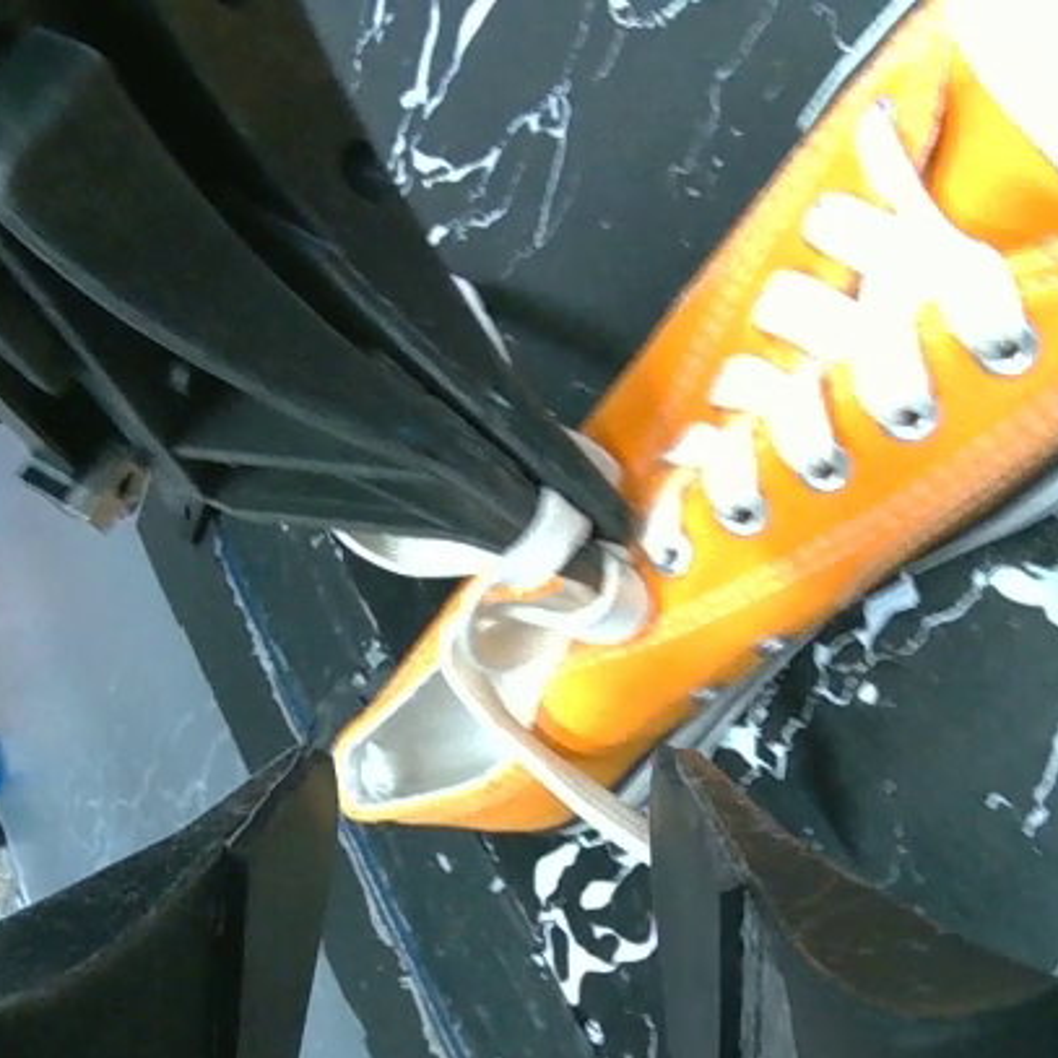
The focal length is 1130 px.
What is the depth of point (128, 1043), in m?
0.073
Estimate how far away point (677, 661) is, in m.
0.214
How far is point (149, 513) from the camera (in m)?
0.528
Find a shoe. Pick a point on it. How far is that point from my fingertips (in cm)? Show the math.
Where the fingertips would meet: pixel (485, 769), depth ≈ 14.9 cm
Shoe: pixel (1051, 222), depth ≈ 16.0 cm
Forward = object depth − fingertip depth = 16.0 − 14.9 = 1.1 cm
Right of the fingertips ≈ 8.0 cm
Down from the fingertips ≈ -7.7 cm
Distance = √(forward² + right² + down²) = √(1.1² + 8.0² + (-7.7)²) = 11.2 cm
